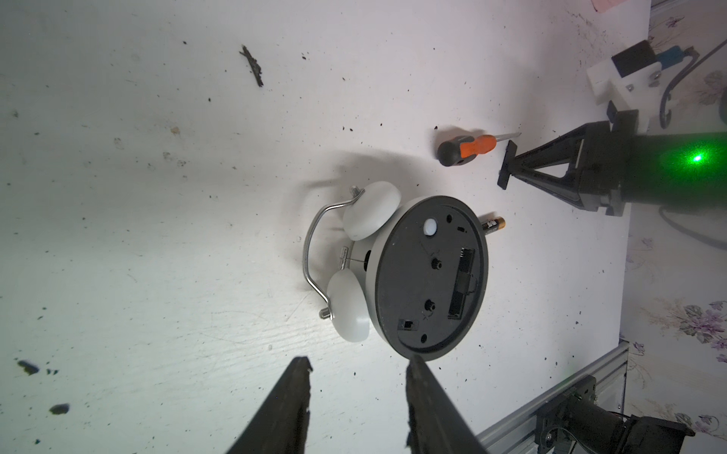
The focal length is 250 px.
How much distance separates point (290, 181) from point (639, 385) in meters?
0.909

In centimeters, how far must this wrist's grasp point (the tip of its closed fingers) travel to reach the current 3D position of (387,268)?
7.9

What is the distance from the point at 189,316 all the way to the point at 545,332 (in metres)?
0.475

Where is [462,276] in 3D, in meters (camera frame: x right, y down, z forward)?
(0.086, 0.041, 0.210)

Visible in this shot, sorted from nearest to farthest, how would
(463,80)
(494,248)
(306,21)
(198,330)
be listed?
(198,330) < (306,21) < (463,80) < (494,248)

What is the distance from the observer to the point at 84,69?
5.12 inches

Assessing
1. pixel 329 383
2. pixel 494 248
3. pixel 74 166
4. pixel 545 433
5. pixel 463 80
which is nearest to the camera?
pixel 74 166

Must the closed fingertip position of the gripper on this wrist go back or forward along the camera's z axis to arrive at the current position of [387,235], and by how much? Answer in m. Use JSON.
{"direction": "forward", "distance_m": 0.075}

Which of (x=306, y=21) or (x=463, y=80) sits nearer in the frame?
(x=306, y=21)

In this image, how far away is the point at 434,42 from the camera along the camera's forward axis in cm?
24.4

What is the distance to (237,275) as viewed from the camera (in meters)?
0.172

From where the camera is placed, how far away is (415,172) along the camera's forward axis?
242mm

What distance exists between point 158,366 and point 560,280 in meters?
0.514

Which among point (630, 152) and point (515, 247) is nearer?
point (630, 152)

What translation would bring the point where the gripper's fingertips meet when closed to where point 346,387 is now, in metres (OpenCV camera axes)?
(-0.011, 0.083, 0.126)

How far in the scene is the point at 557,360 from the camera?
42.5 centimetres

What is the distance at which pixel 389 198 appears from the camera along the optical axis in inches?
6.88

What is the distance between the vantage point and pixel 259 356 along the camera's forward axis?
18.3 centimetres

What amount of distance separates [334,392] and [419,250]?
0.450ft

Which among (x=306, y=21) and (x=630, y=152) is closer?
(x=306, y=21)

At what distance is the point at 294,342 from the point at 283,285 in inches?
1.73

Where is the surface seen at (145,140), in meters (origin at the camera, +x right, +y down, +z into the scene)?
(-0.121, -0.044, 0.144)

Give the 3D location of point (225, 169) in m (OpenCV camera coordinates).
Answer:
(-0.086, -0.033, 0.164)

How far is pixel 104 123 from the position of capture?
13.5cm

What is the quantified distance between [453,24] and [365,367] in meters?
0.322

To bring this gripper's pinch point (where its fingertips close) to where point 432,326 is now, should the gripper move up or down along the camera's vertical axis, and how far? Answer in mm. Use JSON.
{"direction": "down", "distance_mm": 23}

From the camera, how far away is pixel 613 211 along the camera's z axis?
0.239m
